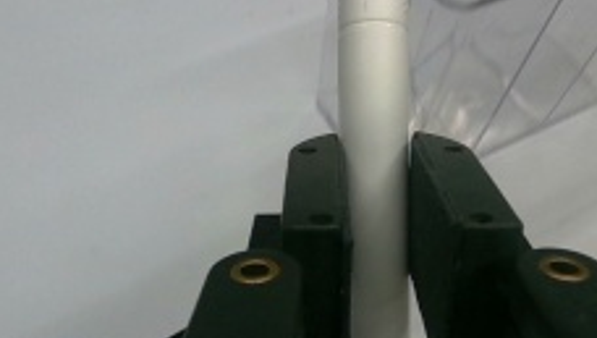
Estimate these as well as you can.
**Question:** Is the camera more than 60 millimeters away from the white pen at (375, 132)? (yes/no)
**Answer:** Yes.

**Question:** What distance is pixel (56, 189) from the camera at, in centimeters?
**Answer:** About 23.3 centimeters.

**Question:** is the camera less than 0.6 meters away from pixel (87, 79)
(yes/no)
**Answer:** Yes.

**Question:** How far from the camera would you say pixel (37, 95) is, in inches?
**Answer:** About 10.1 inches.

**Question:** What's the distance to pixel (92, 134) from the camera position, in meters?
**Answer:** About 0.247 meters.

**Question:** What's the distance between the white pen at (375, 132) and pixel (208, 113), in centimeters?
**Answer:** About 16.6 centimeters.

